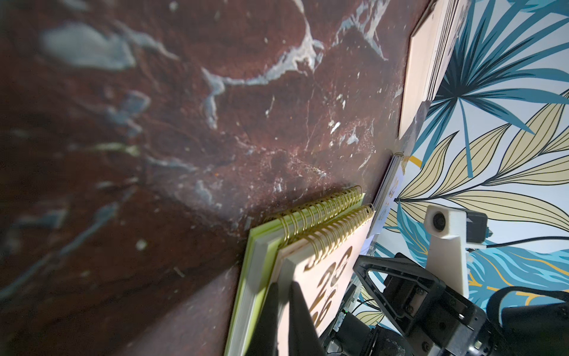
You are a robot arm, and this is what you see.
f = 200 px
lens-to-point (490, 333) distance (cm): 20.7
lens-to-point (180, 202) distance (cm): 6.5
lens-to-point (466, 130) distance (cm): 51.1
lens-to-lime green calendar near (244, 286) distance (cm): 10.2
